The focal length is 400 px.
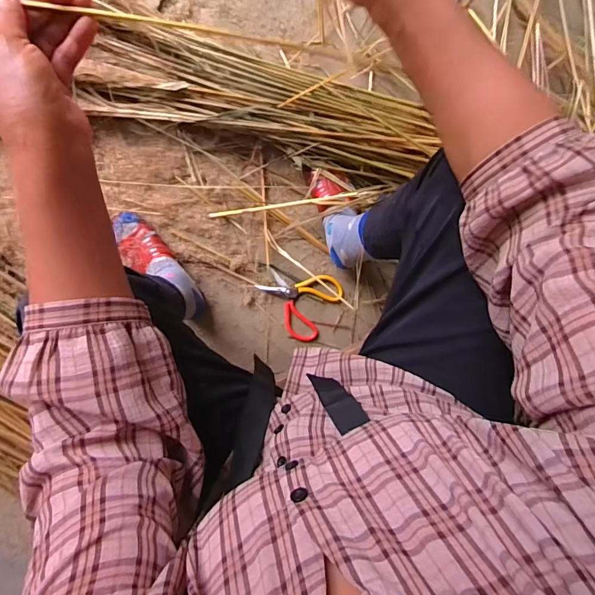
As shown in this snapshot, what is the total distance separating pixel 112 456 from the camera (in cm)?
30.1

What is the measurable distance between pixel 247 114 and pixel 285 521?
0.692 m

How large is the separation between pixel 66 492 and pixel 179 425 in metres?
0.086

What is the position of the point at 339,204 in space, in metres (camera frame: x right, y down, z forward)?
(0.081, -0.178, 0.767)

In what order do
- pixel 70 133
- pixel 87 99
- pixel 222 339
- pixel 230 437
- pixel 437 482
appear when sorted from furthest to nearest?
1. pixel 222 339
2. pixel 87 99
3. pixel 230 437
4. pixel 70 133
5. pixel 437 482

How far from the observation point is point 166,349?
34.5cm

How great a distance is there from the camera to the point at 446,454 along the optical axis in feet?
0.903

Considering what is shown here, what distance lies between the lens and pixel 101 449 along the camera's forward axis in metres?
0.304

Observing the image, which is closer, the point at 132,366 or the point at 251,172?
the point at 132,366

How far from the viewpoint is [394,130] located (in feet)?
2.479

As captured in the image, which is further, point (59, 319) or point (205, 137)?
point (205, 137)

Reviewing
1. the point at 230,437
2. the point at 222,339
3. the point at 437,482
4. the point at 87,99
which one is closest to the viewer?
the point at 437,482

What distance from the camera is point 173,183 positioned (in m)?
0.793

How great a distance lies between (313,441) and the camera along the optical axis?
14.56 inches

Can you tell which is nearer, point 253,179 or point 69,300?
point 69,300

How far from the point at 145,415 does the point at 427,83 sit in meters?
0.347

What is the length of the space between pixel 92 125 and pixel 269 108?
34.5 cm

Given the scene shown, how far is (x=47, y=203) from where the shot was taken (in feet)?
0.900

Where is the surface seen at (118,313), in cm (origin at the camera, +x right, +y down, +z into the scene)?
(-14.0, 1.3, 31.3)

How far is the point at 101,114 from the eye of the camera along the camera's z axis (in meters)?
0.735

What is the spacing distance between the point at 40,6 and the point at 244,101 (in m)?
0.488

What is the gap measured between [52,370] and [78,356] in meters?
0.019

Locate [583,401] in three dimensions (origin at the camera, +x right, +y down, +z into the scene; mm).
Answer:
(160, 58, 224)
